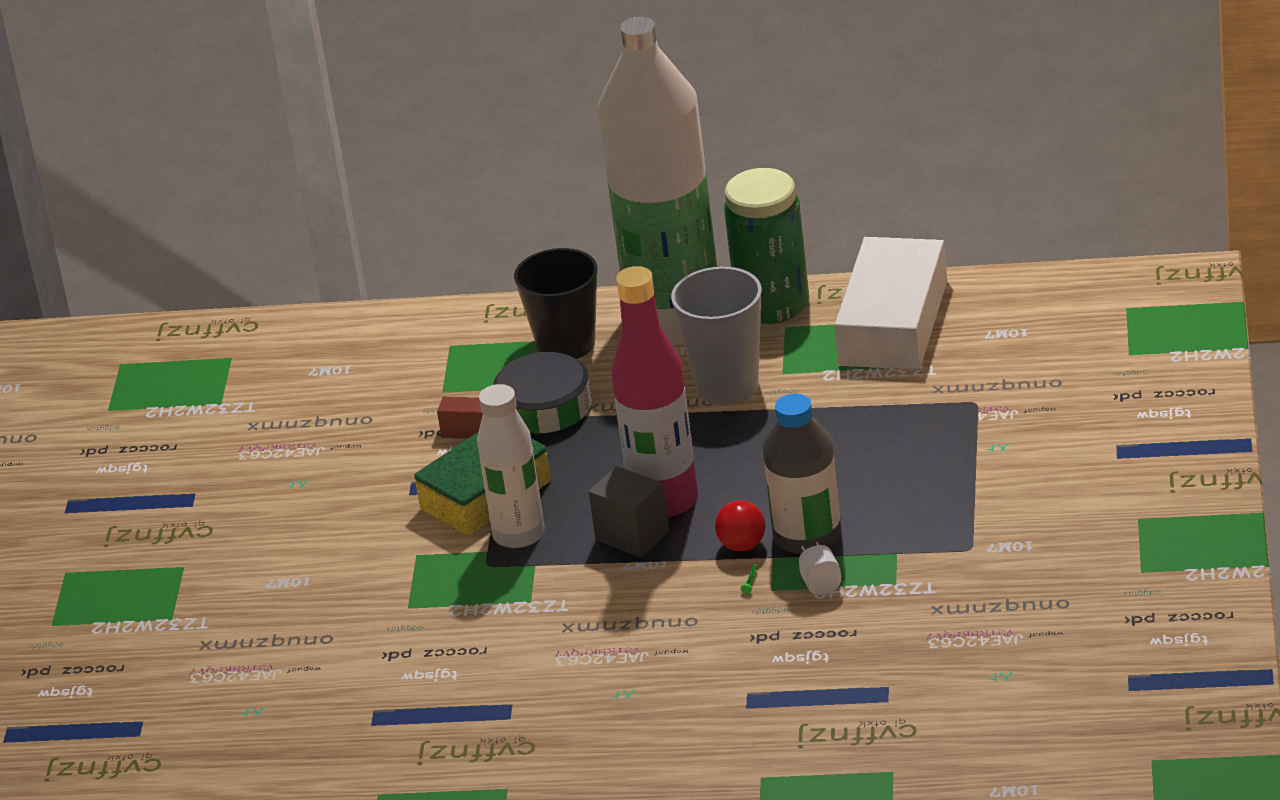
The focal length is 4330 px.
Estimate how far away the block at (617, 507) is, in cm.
376.3
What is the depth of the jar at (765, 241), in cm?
393.9
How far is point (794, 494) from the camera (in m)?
3.611
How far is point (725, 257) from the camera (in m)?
5.489
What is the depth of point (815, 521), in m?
3.629
